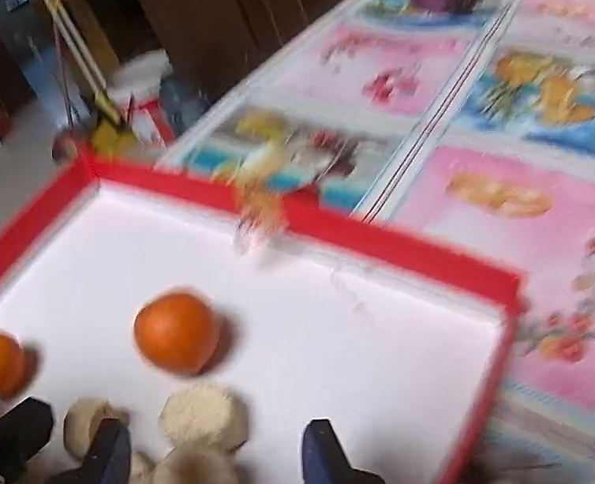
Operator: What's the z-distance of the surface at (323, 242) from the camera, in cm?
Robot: 20.9 cm.
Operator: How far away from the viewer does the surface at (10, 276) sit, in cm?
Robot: 24.6 cm.
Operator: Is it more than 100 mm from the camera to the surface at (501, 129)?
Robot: Yes.
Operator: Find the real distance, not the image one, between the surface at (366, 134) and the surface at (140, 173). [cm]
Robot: 13.4 cm.
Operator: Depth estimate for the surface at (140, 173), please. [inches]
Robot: 10.1 in.
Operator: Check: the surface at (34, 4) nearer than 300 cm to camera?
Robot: Yes.
